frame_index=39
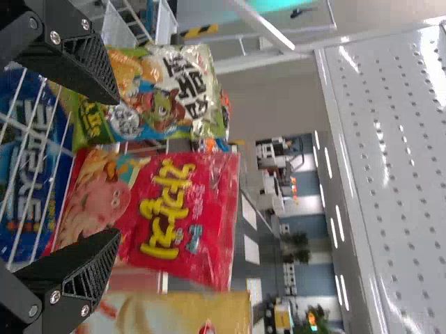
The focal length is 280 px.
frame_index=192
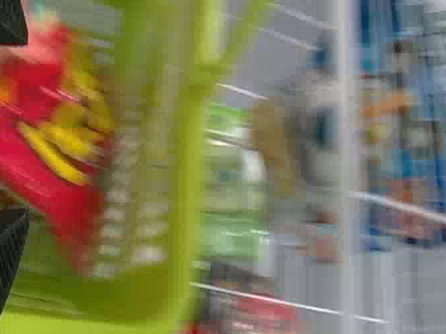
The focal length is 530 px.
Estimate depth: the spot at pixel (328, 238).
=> 48.3 centimetres
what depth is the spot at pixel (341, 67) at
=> 28.2 centimetres
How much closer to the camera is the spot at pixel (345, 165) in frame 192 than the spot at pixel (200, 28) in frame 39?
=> 186.1 centimetres
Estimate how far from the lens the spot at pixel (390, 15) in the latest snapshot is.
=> 46.0 centimetres
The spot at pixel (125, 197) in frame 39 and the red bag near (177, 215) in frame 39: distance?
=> 6.4 centimetres
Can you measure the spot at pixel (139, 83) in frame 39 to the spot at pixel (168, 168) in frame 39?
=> 12.9 centimetres
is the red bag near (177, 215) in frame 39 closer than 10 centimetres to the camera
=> no
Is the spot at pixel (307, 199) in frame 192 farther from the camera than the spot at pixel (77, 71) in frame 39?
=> yes
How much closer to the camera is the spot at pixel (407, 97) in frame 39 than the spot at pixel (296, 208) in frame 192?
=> 14.0 centimetres
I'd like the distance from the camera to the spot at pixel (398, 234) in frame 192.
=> 42.0 centimetres
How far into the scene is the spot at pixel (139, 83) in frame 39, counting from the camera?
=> 37.1 centimetres
